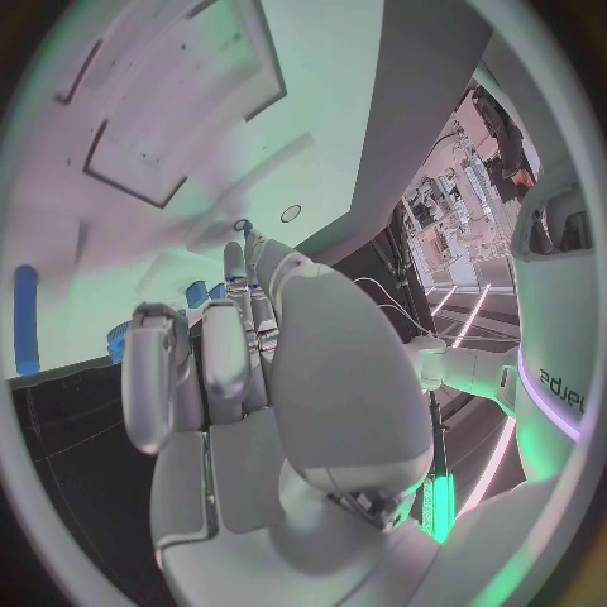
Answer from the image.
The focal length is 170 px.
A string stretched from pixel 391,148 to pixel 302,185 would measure 111 millimeters.
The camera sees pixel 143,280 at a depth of 108 millimeters.
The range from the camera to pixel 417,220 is 2701 millimeters.
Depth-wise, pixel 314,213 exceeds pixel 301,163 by 82 millimeters.
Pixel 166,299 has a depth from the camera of 153 millimeters.
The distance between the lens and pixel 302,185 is 133 millimeters.
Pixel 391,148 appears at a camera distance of 139 millimeters.
